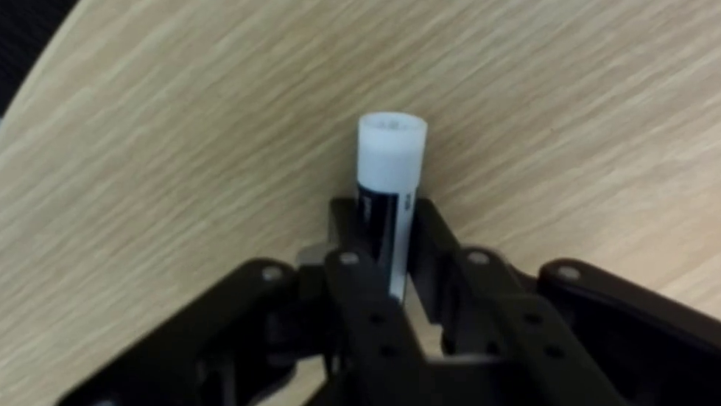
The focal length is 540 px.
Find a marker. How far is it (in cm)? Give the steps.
Position in the image: (390, 152)
Opposite edges: (357, 201), (413, 209)
Apparent size = sqrt((413 - 357)^2 + (209 - 201)^2) = 57 px
Physical size: about 1.6 cm
Distance = focal length * physical size / apparent size = 540 * 1.6 / 57 = 15.2 cm
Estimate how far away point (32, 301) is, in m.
0.184
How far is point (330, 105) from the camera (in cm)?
15.8
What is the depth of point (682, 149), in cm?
16.6
